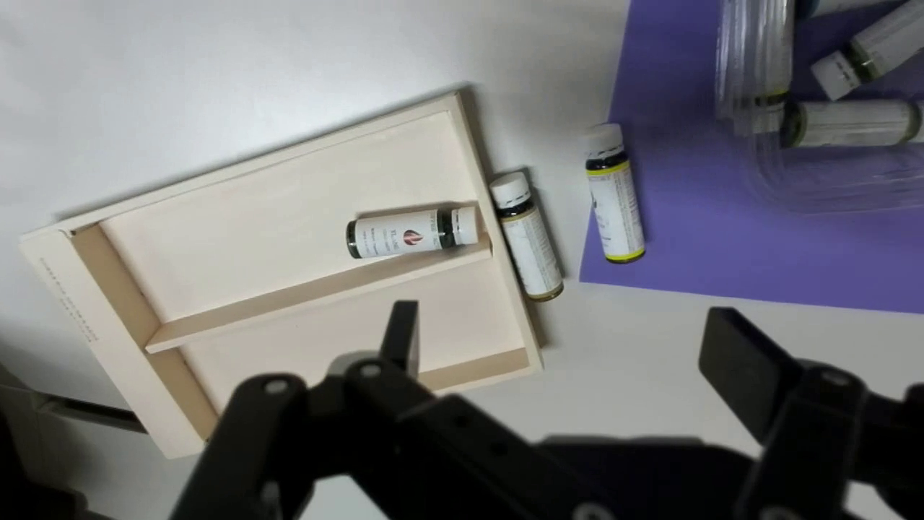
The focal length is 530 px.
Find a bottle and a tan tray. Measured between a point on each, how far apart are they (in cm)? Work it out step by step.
Bottle: pixel (517, 214), depth: about 30.6 cm
Tan tray: pixel (203, 276), depth: about 35.4 cm
Gap across the image: about 20.8 cm
Depth gap = 35.4 - 30.6 = 4.8 cm
Distance = sqrt(gap across the image^2 + depth gap^2) = sqrt(20.8^2 + 4.8^2) = 21.3 cm
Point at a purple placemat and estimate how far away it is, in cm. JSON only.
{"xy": [733, 248], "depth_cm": 32.7}
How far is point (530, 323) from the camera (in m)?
0.336
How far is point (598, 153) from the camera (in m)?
0.290
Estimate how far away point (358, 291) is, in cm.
32.8
